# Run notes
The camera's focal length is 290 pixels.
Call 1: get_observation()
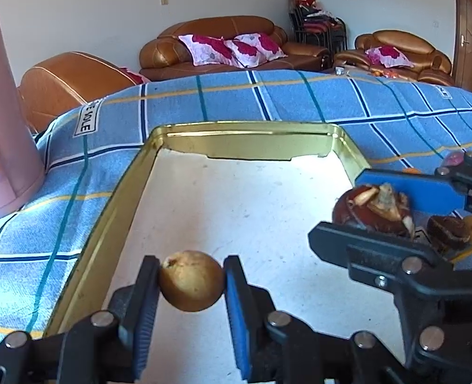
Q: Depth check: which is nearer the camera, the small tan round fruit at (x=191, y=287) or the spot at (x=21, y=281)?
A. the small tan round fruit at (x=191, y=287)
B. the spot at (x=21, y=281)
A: A. the small tan round fruit at (x=191, y=287)
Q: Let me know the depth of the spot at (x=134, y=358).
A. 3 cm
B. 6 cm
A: B. 6 cm
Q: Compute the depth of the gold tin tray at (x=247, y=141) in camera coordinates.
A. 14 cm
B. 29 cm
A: B. 29 cm
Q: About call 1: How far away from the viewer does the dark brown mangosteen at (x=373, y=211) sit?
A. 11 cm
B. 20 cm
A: A. 11 cm
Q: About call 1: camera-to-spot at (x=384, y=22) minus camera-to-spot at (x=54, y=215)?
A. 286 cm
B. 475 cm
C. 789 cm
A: A. 286 cm
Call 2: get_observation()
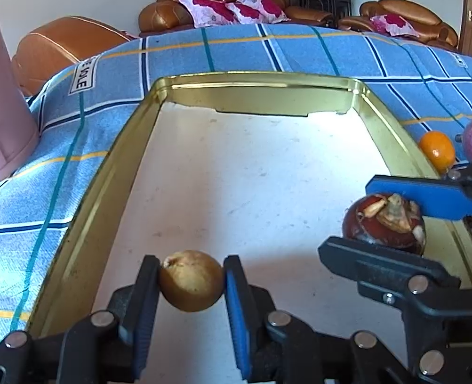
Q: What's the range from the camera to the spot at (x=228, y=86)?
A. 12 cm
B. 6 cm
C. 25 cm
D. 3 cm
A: C. 25 cm
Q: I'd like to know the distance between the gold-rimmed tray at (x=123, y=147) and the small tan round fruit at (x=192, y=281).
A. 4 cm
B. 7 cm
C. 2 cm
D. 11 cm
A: D. 11 cm
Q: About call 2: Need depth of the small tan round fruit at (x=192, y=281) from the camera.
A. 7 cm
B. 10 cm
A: B. 10 cm
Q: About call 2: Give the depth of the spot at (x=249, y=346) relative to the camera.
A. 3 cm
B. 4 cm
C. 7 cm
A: C. 7 cm
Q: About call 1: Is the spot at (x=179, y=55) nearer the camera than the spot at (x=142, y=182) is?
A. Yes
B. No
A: B. No
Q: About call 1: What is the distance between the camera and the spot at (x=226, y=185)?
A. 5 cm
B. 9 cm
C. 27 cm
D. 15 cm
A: C. 27 cm
